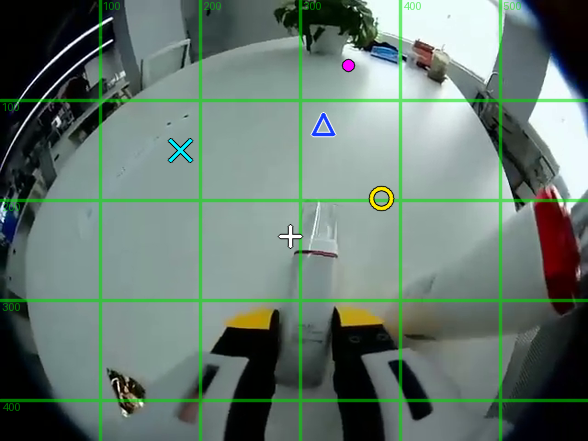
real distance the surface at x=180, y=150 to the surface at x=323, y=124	19.6 cm
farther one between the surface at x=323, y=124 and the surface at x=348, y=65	the surface at x=348, y=65
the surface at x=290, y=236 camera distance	15.4 cm
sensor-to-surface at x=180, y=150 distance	21.3 cm
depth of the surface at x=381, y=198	17.4 cm
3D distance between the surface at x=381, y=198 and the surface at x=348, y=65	51.5 cm
